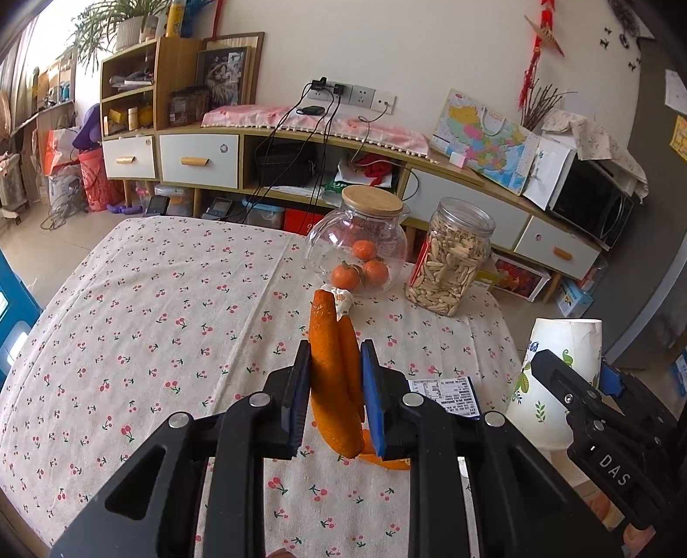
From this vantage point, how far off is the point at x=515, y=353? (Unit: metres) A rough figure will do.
The point at x=515, y=353 sits about 0.36 meters away.
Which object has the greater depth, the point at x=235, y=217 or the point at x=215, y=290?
The point at x=235, y=217 is further away.
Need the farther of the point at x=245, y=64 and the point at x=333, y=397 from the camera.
The point at x=245, y=64, it's more distant.
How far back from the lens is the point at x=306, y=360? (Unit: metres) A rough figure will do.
About 0.10 meters.
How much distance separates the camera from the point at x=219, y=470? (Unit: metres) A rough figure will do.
Estimated at 0.05 meters.
